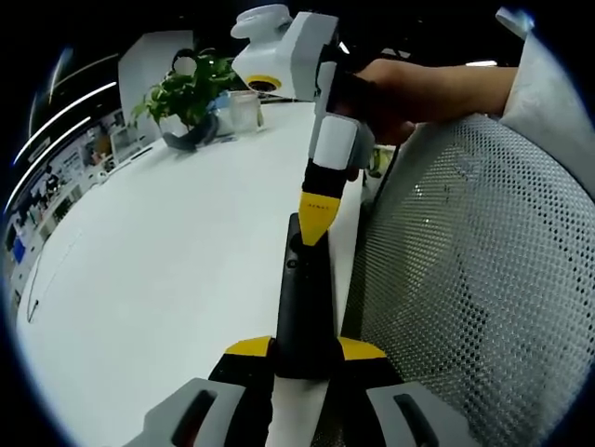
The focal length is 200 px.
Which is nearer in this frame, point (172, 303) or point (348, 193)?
point (172, 303)

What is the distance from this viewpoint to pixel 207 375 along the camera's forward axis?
10.1cm

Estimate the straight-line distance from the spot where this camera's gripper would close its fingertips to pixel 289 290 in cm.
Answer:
2.0

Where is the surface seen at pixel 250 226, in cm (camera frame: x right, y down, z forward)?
(-6.3, -1.4, 21.0)

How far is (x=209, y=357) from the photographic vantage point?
111 mm

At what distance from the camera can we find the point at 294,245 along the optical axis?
6.56 inches

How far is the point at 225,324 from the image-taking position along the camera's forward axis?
131mm

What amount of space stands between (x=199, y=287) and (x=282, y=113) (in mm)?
882

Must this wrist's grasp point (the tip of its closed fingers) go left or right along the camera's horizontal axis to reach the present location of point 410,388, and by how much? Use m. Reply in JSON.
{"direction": "right", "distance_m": 0.039}

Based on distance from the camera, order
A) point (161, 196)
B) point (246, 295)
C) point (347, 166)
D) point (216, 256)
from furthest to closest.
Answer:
point (161, 196) → point (216, 256) → point (246, 295) → point (347, 166)

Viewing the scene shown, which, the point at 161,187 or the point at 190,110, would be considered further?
the point at 190,110

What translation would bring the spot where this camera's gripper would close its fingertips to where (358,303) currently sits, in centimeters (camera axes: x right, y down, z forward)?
(4.4, 0.2, 2.7)

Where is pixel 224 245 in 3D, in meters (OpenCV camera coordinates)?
(-0.086, 0.006, 0.191)

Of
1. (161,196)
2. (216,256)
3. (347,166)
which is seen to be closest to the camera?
(347,166)

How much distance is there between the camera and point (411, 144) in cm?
15.5

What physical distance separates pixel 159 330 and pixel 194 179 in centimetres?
28.0

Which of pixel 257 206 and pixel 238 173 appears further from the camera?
pixel 238 173

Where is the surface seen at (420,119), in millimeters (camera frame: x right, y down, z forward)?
(89, -94, 115)

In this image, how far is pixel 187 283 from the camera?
15.6cm

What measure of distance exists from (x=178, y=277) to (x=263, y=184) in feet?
0.577

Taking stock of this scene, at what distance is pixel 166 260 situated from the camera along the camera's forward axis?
0.575 feet

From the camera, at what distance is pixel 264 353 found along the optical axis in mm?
83

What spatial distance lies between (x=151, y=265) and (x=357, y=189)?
10.86 inches

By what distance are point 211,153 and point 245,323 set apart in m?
0.433

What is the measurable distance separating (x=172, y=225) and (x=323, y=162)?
22.1 cm

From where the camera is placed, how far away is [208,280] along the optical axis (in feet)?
0.524

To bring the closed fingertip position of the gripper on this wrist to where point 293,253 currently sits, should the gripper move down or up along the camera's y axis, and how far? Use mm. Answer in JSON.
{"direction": "up", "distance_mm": 38}
